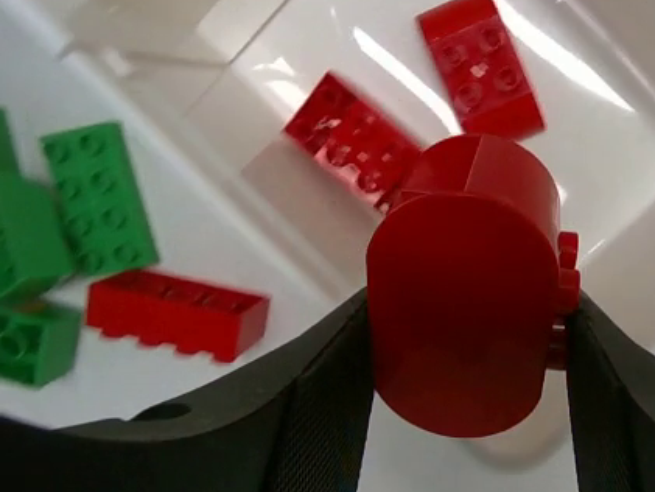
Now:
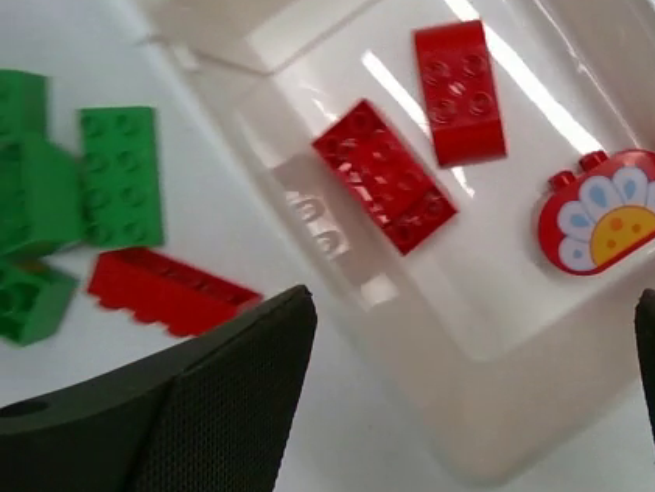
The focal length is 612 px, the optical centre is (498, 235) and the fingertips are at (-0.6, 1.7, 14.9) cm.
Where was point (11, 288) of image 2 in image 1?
[14, 332]
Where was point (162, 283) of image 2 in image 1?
[162, 303]
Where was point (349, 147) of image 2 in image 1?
[328, 127]
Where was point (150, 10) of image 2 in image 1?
[63, 17]
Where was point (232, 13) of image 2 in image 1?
[172, 3]
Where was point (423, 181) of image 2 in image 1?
[410, 150]
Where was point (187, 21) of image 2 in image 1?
[116, 21]
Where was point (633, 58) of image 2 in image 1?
out of view
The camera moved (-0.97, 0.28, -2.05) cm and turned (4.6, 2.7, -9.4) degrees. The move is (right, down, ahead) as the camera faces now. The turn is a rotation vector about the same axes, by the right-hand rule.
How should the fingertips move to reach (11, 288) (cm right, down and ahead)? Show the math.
In image 1: (14, 332)
Lens distortion: small
With the camera's turn undone = (14, 332) rotated by (-4.6, -2.7, 9.4) degrees = (-55, 300)
Parallax in x = -55 - 11 = -66 px
Pixels from centre = -55 - 498 = -553 px
Depth = (focal length * move right - pixels from centre * move ahead) / parallax = (612 * (-0.97) - (-553) * (-2.05)) / (-66) = (-593.64 - 1133.65) / (-66) = -1727.29 / (-66) = 26.2 cm
Right of the camera ~ -21.2 cm
Down from the camera ~ 2.3 cm
From the fingertips = (right, down, depth) - fingertips = (-21.2, 2.3, 26.2) - (-0.6, 1.7, 14.9) = (-20.6, 0.6, 11.3) cm
Between the fingers? no
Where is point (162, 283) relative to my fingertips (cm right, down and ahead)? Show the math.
In image 1: (162, 303)
Lens distortion: small
With the camera's turn undone = (162, 303) rotated by (-4.6, -2.7, 9.4) degrees = (109, 295)
Parallax in x = 109 - 162 = -53 px
Pixels from centre = 109 - 498 = -389 px
Depth = (focal length * move right - pixels from centre * move ahead) / parallax = (612 * (-0.97) - (-389) * (-2.05)) / (-53) = (-593.64 - 797.45) / (-53) = -1391.09 / (-53) = 26.2 cm
Right of the camera ~ -14.6 cm
Down from the camera ~ 2.1 cm
From the fingertips = (right, down, depth) - fingertips = (-14.6, 2.1, 26.2) - (-0.6, 1.7, 14.9) = (-14.0, 0.4, 11.3) cm
Between the fingers? no
